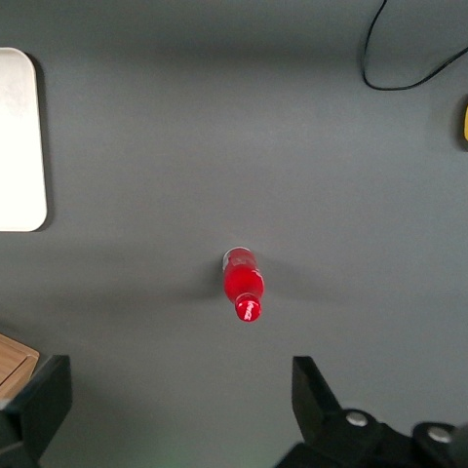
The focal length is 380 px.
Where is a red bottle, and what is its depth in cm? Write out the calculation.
Position in the image: (244, 285)
Endpoints: (225, 291), (263, 278)
Size in the image = sqrt((263 - 225)**2 + (291 - 278)**2) = 40 px
Real size ~ 5.1 cm
Depth = focal length * real size / size in the image = 380 * 5.1 / 40 = 48.4 cm
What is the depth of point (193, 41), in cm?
53.2
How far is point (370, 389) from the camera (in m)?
0.642
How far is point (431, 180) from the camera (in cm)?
56.4
